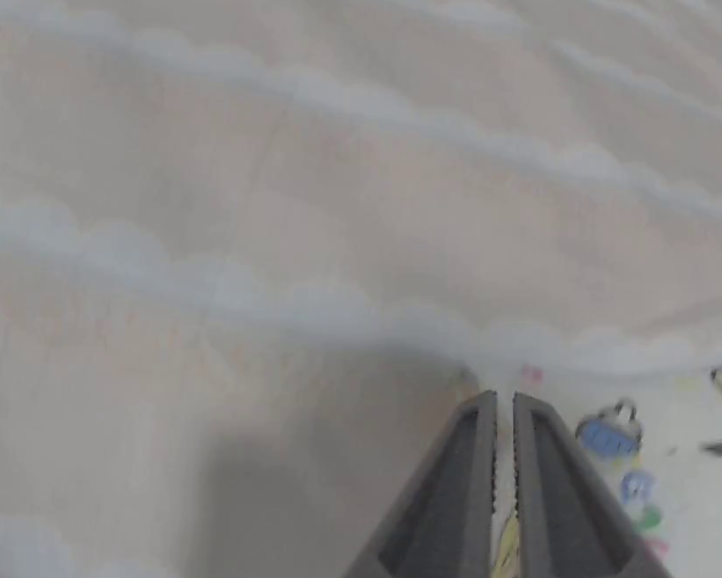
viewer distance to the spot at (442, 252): 139 mm
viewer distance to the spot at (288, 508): 109 mm
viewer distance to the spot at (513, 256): 142 mm
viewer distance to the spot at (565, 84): 178 mm
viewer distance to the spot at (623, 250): 149 mm
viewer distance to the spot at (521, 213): 148 mm
